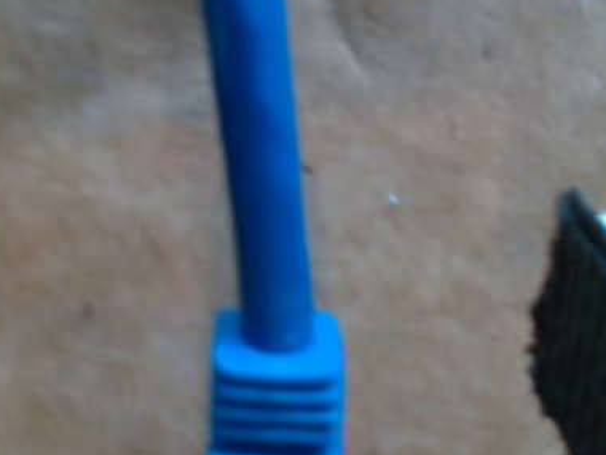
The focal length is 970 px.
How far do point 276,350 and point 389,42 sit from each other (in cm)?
3.0

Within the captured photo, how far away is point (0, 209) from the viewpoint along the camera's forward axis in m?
0.09

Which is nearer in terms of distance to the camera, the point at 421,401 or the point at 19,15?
the point at 19,15

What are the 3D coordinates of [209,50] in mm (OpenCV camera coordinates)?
(-8, -15, 82)

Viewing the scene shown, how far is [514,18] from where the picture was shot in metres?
0.09

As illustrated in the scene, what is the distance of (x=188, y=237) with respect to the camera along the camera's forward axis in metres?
0.09

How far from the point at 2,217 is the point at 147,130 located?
0.053 ft

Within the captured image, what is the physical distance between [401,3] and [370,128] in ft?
0.04

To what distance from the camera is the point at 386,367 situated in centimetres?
10.4

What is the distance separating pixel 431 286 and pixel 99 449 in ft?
0.13

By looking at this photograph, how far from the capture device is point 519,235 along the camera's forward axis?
3.91 inches

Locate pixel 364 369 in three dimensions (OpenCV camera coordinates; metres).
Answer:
(0.006, 0.015, 0.103)

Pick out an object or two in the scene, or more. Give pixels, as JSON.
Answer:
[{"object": "cable", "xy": [252, 123]}]

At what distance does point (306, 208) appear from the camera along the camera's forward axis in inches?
3.73

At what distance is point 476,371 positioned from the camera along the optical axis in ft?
0.35

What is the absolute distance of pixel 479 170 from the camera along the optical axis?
96 millimetres
